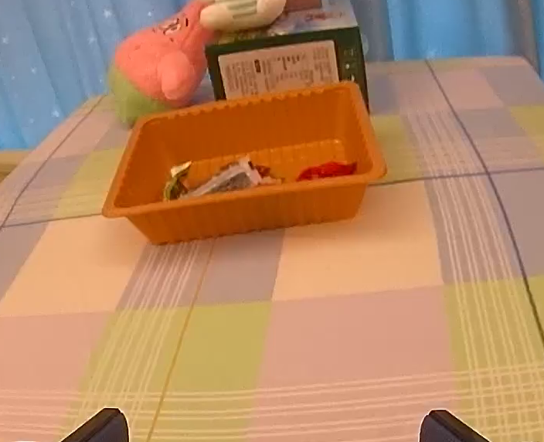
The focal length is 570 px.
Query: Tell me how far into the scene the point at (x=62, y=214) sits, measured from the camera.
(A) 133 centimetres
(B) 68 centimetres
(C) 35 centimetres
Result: B
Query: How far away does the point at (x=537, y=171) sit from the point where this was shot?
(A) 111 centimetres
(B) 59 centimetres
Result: B
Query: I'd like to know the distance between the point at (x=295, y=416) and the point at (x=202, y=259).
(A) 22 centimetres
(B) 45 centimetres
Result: A
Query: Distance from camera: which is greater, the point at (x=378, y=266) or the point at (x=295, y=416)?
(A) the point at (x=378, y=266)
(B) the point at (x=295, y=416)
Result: A
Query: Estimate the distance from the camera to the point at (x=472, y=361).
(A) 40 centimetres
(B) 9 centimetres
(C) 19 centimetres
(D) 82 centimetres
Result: A
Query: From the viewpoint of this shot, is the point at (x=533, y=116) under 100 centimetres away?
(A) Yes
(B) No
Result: A
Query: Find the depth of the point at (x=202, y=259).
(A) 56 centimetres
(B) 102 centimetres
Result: A
